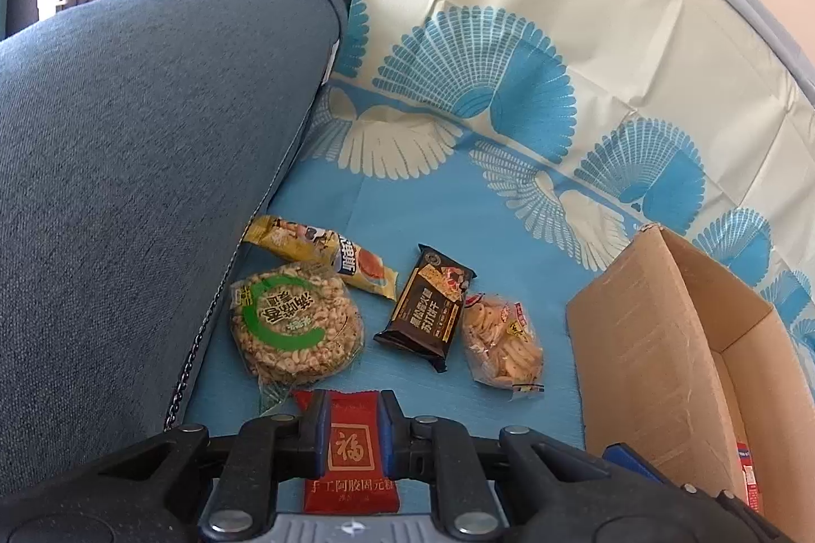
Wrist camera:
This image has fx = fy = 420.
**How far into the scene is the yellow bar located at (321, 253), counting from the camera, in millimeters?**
Around 292 millimeters.

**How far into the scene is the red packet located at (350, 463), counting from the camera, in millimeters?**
Around 216 millimeters.

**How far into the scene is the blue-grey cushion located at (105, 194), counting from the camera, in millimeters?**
Around 114 millimeters.

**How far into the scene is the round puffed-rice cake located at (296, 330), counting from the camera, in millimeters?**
Around 249 millimeters.

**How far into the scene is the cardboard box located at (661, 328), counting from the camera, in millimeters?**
Around 240 millimeters.

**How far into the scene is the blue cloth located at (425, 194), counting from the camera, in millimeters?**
Around 413 millimeters.

